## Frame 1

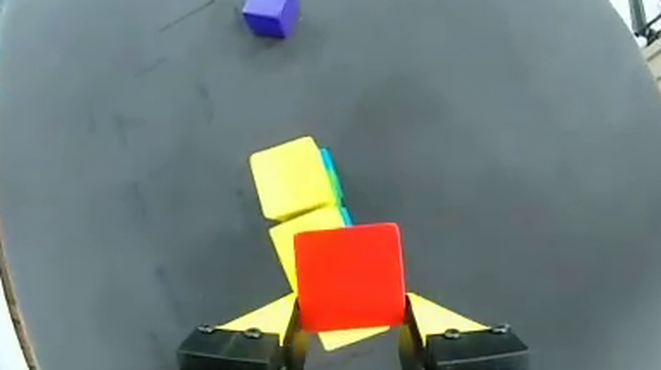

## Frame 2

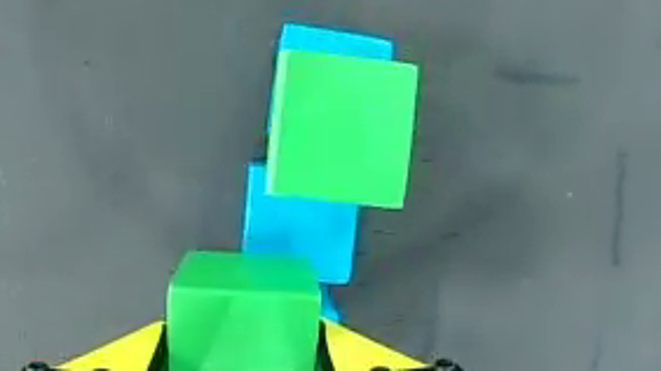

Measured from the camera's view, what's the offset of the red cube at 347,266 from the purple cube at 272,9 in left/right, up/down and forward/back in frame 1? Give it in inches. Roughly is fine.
2 inches to the right; 6 inches down; 5 inches back
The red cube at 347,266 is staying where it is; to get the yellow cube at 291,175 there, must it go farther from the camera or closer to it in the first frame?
closer
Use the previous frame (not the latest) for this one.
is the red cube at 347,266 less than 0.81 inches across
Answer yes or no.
no
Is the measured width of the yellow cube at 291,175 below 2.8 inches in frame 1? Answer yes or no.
yes
